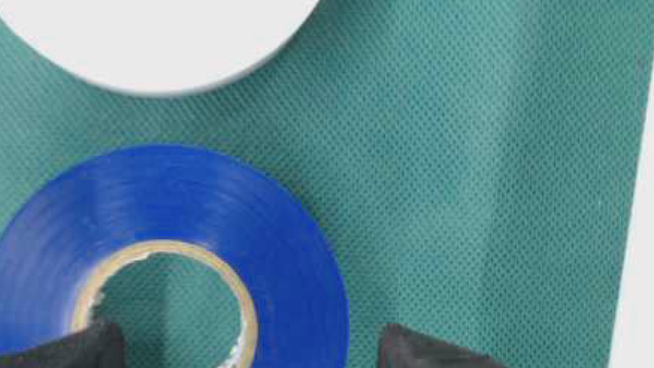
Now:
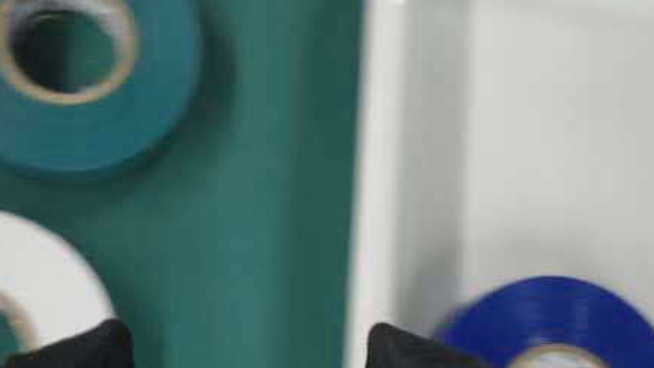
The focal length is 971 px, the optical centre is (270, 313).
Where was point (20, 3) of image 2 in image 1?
out of view
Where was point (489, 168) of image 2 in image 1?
out of view
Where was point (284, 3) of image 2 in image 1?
out of view
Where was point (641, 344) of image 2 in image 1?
out of view
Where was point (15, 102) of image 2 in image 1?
out of view
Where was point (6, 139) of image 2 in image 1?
out of view
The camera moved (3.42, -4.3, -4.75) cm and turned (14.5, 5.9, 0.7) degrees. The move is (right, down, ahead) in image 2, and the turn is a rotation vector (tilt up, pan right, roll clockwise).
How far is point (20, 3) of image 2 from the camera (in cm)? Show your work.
In image 1: out of view, so can't triangulate
Estimated depth: about 26.1 cm
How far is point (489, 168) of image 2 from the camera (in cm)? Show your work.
In image 1: out of view, so can't triangulate
Estimated depth: about 29.2 cm
